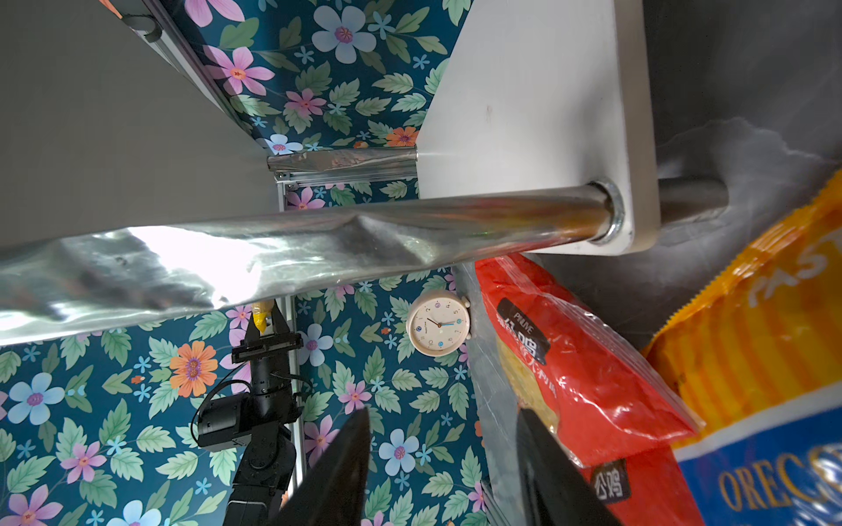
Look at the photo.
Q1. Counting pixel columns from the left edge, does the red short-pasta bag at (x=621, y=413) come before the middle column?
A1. No.

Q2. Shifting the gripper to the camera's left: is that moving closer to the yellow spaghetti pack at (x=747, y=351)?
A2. No.

